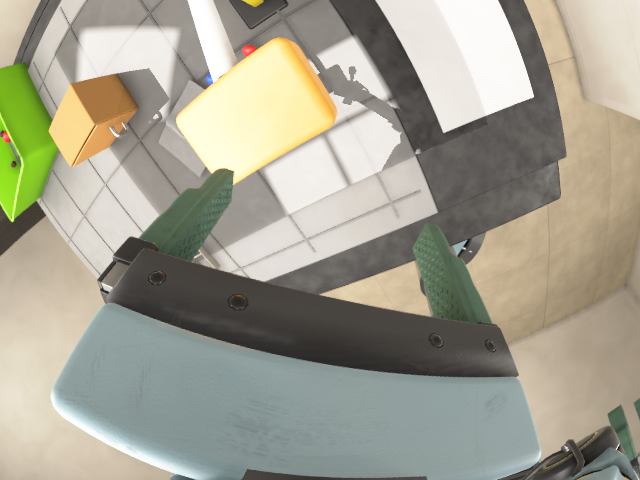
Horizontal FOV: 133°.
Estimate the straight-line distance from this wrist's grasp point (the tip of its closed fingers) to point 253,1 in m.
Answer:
0.45

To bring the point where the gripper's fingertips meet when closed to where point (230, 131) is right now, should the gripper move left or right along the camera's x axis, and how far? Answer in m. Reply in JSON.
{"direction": "left", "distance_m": 0.065}

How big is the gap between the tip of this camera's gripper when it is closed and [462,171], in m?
0.49

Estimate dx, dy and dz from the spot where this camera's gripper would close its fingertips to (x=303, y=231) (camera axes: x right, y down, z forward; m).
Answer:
(-0.044, -0.004, 0.497)

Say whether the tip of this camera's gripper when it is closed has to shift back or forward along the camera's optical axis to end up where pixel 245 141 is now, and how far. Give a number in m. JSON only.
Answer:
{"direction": "forward", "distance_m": 0.019}

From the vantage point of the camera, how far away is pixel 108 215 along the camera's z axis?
0.69 m

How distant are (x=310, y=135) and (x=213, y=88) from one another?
7.3 cm

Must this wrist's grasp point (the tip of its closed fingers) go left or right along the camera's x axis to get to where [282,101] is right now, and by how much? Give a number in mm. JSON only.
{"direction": "left", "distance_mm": 28}

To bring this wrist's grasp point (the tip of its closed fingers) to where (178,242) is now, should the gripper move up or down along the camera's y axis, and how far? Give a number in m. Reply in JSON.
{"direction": "down", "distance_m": 0.017}

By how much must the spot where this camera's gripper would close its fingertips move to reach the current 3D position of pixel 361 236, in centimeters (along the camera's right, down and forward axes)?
(9.2, 0.8, 48.7)

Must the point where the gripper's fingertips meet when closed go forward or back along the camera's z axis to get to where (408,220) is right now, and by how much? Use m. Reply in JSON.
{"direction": "forward", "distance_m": 0.449}

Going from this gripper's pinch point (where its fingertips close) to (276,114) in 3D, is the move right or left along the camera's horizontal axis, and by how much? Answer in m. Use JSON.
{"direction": "left", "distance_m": 0.033}

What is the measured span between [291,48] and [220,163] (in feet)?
0.30

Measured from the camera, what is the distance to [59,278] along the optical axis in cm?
165.1

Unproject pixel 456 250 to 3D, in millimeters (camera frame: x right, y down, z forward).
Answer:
(583, 45, 1078)

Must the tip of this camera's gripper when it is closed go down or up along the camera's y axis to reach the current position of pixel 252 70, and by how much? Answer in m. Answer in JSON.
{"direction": "up", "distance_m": 0.087}

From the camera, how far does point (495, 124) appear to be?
0.45 m

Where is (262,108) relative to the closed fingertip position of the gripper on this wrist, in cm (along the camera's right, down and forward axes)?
(-4.2, -6.6, 0.5)

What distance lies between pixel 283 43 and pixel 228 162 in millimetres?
89

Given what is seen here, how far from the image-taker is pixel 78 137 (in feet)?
1.28
